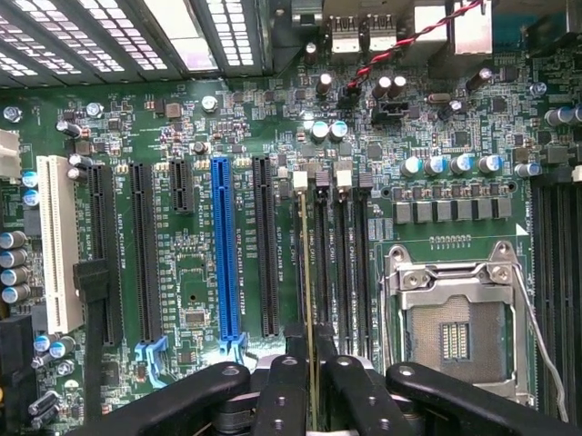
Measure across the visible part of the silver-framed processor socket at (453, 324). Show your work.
Actual span ≈ 6.8 cm
Edges: (398, 327), (527, 321)
Span in pixels = √((527 - 398)² + (327 - 321)²) = 129 px
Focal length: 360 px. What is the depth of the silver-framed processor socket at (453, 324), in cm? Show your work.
Depth = focal length · actual span / span in pixels = 360 · 6.8 / 129 = 19.0 cm
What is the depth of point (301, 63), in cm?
18.5
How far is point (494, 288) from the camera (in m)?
0.183
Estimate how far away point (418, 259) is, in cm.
18.7
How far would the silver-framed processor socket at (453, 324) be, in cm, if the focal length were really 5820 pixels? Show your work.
Depth = focal length · actual span / span in pixels = 5820 · 6.8 / 129 = 306.8 cm
